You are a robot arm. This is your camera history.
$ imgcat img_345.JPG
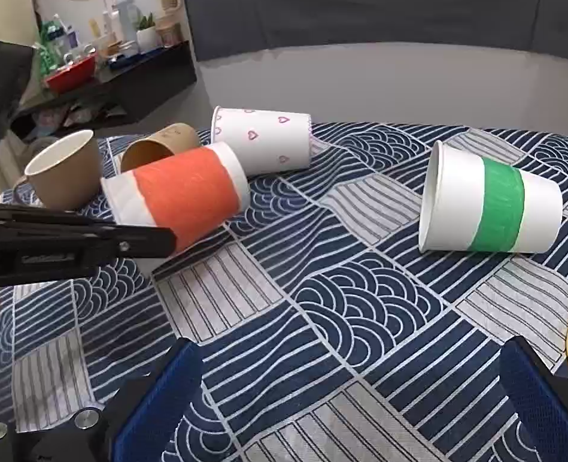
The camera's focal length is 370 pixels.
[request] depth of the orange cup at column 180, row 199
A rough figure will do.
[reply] Approximately 9in
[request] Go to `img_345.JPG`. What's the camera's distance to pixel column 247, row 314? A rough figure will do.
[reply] Approximately 9in
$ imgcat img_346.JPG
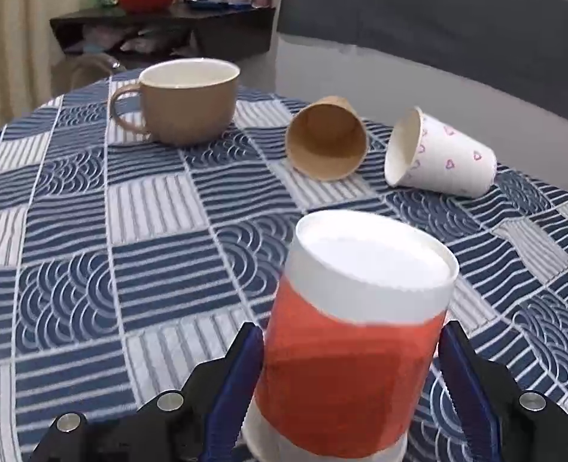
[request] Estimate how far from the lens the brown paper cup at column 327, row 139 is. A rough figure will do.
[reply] Approximately 13in
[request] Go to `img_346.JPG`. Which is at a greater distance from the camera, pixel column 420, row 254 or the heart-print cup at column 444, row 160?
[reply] The heart-print cup at column 444, row 160
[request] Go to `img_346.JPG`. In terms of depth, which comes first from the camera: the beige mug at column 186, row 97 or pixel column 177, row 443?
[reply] Pixel column 177, row 443
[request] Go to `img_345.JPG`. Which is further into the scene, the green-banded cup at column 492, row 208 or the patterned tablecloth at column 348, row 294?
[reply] The patterned tablecloth
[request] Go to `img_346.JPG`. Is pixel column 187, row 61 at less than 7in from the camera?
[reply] No
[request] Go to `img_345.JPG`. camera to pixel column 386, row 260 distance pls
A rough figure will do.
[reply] Approximately 10in
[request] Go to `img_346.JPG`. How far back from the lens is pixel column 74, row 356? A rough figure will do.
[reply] Approximately 7in
